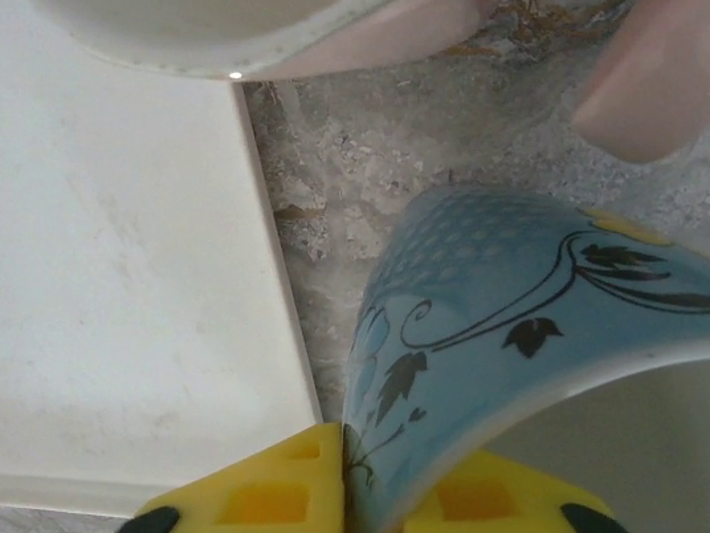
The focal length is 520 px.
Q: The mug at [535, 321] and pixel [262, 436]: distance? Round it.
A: It's about 0.18 meters.
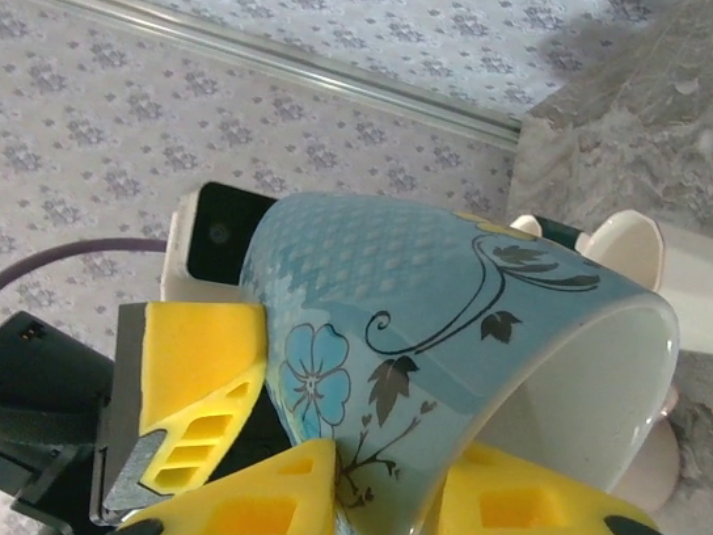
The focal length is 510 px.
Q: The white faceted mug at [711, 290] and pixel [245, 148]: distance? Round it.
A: It's about 0.63 meters.
